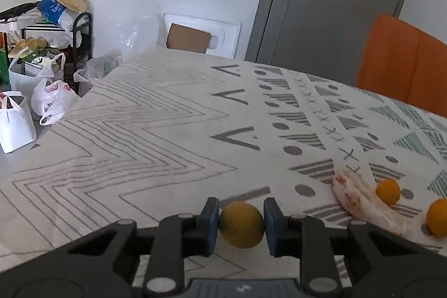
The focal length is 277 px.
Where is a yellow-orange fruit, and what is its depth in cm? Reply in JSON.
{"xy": [240, 225], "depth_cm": 12.6}
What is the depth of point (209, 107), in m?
0.290
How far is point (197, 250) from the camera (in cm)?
9.5
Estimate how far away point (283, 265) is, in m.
0.157
